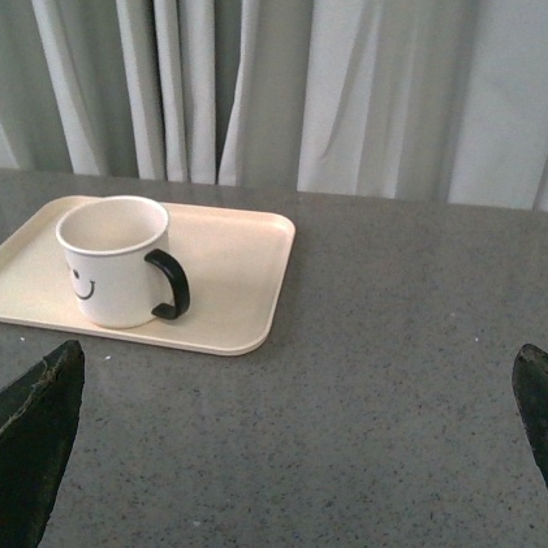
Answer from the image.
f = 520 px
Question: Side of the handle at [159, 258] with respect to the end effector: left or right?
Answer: left

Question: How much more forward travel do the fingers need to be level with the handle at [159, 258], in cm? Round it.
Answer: 28

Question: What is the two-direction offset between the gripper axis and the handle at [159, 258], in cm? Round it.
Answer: left: 9, down: 15

